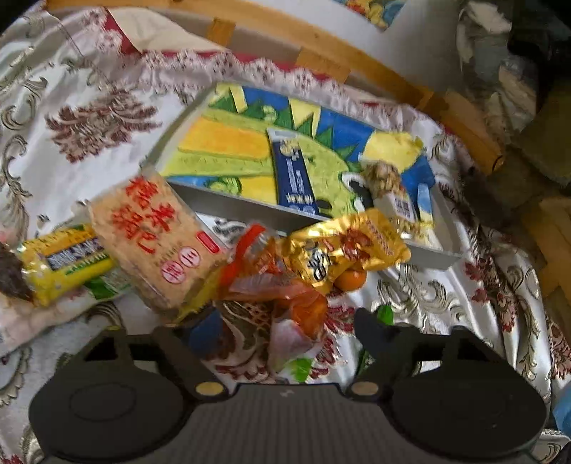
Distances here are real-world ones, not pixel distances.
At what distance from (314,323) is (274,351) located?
27mm

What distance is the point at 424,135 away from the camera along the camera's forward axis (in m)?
0.410

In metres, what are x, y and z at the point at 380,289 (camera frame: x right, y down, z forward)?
(0.090, 0.040, 0.245)

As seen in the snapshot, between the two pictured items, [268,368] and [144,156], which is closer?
[268,368]

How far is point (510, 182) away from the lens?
10.16 inches

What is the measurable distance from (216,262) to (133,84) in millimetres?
370

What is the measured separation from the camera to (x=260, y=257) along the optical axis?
0.627 ft

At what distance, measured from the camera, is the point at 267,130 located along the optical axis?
1.095 ft

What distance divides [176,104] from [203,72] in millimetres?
81

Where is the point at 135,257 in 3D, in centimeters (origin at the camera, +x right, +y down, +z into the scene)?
(-9.5, 0.6, 14.4)

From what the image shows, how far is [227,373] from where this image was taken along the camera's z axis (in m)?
0.145

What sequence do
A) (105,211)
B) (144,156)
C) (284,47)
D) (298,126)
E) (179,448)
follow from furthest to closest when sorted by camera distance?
(284,47)
(298,126)
(144,156)
(105,211)
(179,448)

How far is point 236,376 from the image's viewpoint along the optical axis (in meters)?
0.145

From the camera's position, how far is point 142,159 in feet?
0.779

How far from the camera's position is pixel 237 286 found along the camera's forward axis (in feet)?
0.575

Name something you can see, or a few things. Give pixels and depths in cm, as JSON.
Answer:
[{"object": "orange-and-white packet", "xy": [299, 310], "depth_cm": 13.5}]

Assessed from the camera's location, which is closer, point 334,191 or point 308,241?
point 308,241

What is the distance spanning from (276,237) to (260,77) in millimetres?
305
